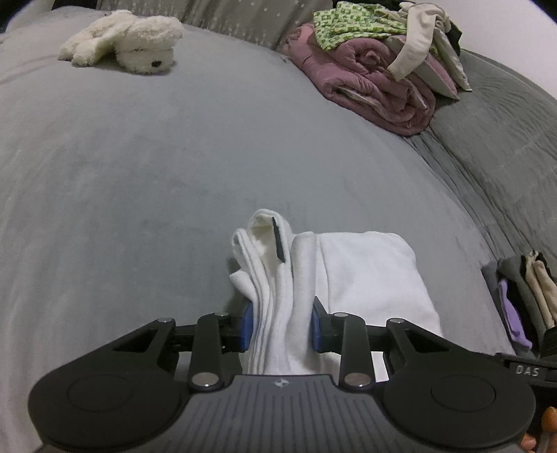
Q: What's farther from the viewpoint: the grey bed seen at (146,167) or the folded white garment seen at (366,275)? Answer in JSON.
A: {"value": "grey bed"}
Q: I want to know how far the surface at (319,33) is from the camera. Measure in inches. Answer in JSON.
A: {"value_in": 32.8}
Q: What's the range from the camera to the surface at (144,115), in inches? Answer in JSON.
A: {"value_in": 10.7}
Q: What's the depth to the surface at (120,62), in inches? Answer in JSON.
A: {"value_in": 12.7}
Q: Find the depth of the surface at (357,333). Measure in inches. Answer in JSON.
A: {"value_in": 3.3}
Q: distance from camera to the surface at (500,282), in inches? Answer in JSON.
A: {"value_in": 16.8}
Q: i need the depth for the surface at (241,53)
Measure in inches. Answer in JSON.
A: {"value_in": 29.8}
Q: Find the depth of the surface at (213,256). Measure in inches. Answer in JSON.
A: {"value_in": 7.7}
